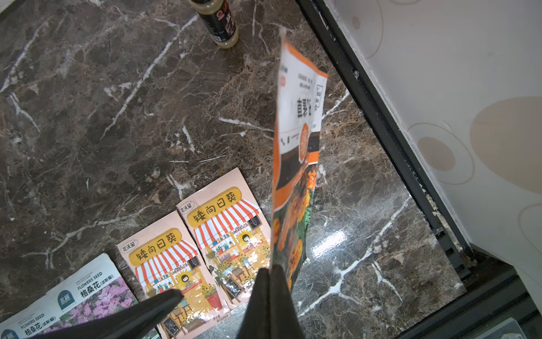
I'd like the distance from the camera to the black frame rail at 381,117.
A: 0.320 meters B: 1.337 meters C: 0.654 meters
A
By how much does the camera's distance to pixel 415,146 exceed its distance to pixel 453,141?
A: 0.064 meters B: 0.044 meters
A
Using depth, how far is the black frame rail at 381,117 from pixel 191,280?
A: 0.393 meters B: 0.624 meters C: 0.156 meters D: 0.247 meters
A
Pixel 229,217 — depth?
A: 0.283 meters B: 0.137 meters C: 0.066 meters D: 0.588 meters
A
